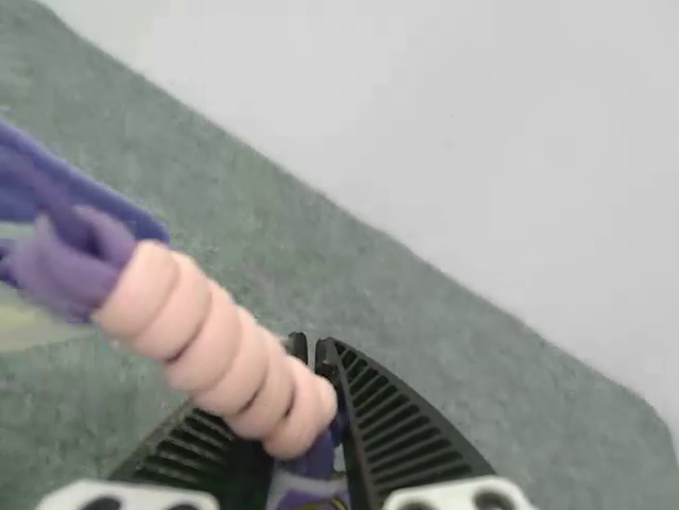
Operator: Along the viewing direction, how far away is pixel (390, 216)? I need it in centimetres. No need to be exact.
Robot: 53 centimetres
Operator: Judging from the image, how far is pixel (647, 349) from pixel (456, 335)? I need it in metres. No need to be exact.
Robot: 0.26 metres
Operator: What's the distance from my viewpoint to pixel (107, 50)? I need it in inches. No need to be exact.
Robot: 19 inches
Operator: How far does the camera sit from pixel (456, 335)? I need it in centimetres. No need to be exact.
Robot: 48 centimetres
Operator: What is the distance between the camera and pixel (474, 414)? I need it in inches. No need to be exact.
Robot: 16 inches
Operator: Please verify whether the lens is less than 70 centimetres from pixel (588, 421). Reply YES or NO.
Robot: YES
